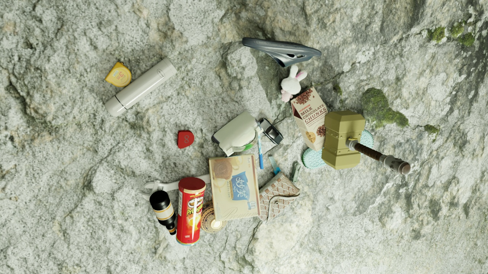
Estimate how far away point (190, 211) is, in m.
1.10
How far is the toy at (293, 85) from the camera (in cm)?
117.4
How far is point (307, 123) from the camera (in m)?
1.19
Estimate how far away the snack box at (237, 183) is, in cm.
115.5
